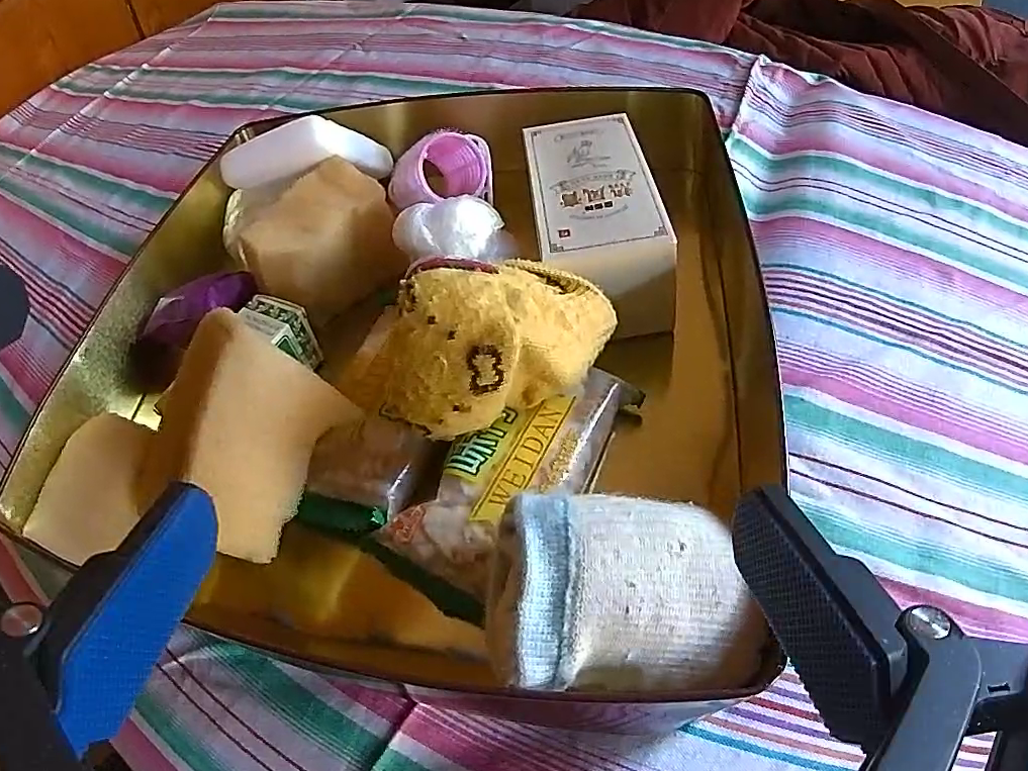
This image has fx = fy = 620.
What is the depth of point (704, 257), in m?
0.280
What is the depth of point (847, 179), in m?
0.308
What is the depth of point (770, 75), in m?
0.397
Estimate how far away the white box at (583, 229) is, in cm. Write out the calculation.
Real span ~ 5.2 cm
Edges: (535, 235), (669, 220)
Apparent span = sqrt((669 - 535)**2 + (235 - 220)**2) = 135 px
Depth = focal length * real span / apparent span = 620 * 5.2 / 135 = 23.9 cm
